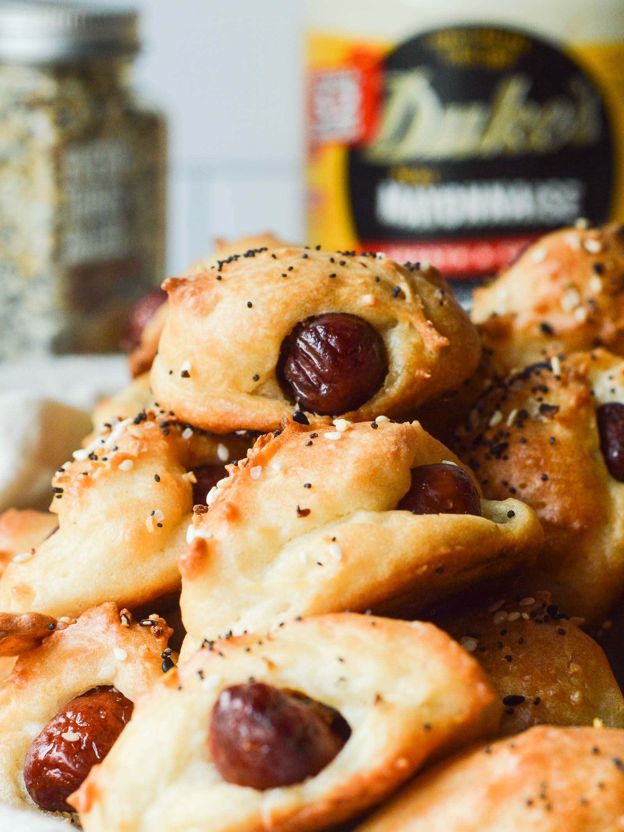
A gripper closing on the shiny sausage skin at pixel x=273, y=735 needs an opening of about 2 cm.
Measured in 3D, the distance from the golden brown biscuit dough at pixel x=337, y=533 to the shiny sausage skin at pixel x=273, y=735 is 4 cm.
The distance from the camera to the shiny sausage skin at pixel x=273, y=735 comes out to 23 cm.
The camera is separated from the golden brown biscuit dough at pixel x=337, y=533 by 25 cm.
